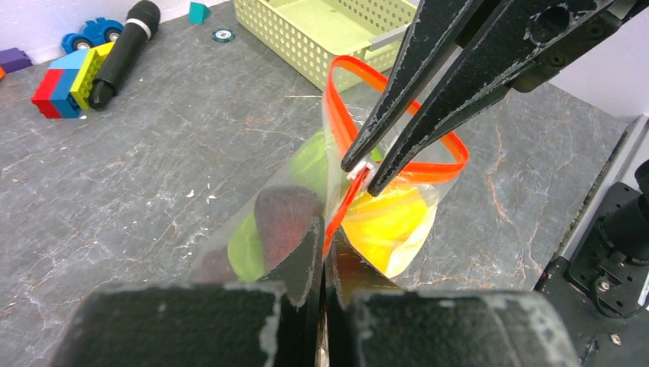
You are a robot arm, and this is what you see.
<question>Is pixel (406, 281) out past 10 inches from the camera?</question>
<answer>Yes</answer>
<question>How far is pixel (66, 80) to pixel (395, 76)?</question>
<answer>19.8 inches</answer>
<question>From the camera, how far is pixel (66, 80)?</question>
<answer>Roughly 17.1 inches.</answer>
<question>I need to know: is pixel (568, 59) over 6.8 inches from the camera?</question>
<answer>No</answer>
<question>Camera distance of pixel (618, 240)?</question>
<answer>15.0 inches or so.</answer>
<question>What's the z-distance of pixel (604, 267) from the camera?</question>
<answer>About 14.6 inches from the camera.</answer>
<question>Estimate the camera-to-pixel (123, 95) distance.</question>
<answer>The camera is 18.6 inches from pixel (123, 95).</answer>
